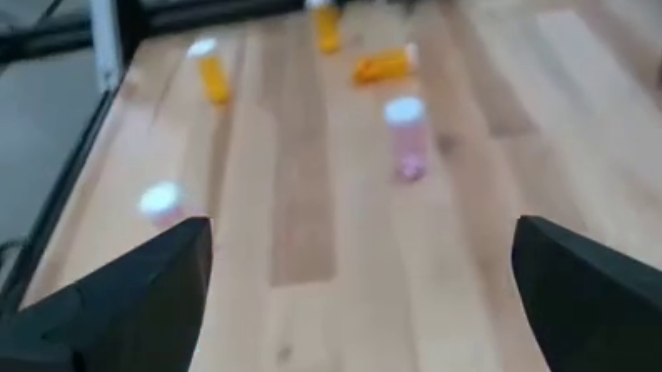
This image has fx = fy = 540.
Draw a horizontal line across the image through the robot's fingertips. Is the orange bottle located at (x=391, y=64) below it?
No.
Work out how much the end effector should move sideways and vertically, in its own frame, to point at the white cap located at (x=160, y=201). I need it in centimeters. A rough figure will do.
To line the gripper up with the white cap located at (x=160, y=201) in its own frame, it should move 11 centimeters left and 10 centimeters down.
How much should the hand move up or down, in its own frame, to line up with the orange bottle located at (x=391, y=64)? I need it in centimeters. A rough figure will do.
It's 5 centimeters down.
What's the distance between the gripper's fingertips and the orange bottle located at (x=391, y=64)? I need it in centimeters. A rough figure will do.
It's 43 centimeters.
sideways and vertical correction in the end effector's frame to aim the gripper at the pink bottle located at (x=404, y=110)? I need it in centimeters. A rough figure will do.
It's 5 centimeters right and 5 centimeters down in the gripper's frame.
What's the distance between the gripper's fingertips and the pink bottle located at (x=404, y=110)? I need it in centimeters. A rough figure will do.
It's 28 centimeters.
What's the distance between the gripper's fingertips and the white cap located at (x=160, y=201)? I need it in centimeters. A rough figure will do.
It's 27 centimeters.
